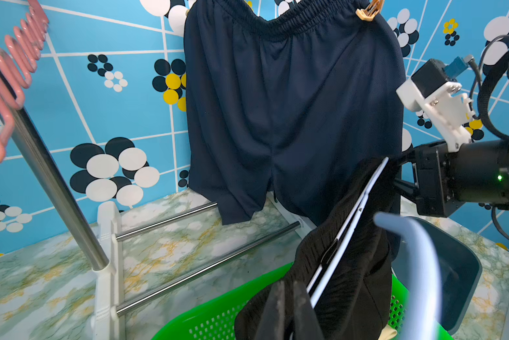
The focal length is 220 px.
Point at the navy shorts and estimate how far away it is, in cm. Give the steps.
Position in the image: (294, 105)
Edges: (294, 7), (294, 212)
Apparent size = 212 - 7 = 205 px
True size ~ 37.6 cm
Distance from the camera = focal length * true size / apparent size = 220 * 37.6 / 205 = 40.4 cm
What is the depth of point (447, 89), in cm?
22.0
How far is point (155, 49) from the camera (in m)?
0.465
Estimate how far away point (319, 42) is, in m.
0.319
